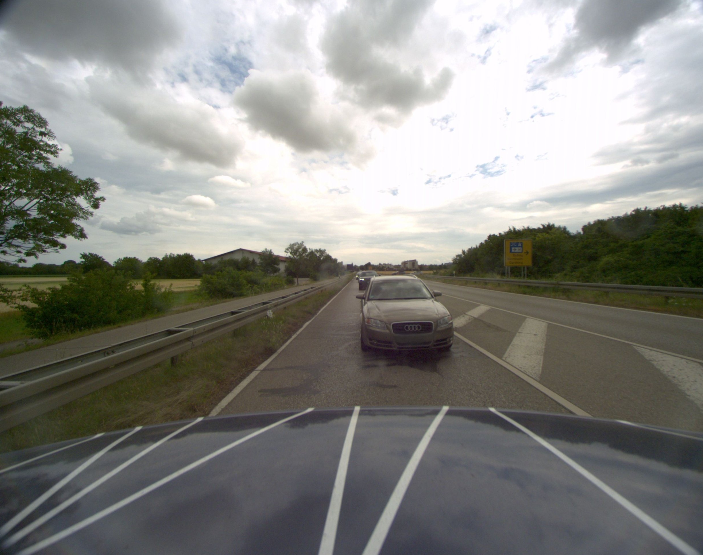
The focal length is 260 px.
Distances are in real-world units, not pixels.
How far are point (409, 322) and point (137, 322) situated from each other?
36.2 ft

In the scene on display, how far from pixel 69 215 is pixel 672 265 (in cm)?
2915

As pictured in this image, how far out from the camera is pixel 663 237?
17.4 meters

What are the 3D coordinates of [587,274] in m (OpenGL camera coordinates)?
(18.97, 0.21, -20.55)

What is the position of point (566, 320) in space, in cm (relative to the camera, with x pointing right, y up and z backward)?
(654, -130, -781)

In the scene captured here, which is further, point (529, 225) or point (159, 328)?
point (529, 225)

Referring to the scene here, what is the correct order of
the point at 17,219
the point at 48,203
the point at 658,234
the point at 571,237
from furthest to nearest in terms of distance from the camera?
the point at 571,237
the point at 658,234
the point at 48,203
the point at 17,219

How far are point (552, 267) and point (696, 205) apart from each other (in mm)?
10260

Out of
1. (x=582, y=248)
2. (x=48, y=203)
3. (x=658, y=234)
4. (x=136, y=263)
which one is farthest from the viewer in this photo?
(x=136, y=263)

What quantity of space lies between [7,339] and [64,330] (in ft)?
23.5

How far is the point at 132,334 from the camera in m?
8.23

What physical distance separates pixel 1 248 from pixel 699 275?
2969cm

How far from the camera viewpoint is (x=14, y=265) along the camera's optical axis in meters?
7.60

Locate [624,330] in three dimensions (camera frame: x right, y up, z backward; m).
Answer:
(6.78, -1.31, -6.33)

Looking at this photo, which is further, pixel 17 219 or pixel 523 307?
pixel 523 307

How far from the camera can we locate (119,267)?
78.7 metres

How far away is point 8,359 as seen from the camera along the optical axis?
6.32 metres

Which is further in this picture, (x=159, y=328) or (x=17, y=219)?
(x=159, y=328)

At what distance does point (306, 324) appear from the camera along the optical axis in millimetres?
8785

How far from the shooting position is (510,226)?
34504mm

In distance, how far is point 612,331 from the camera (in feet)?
20.7

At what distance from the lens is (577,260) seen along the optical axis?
2360 cm

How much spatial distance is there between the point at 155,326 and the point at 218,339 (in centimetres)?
674
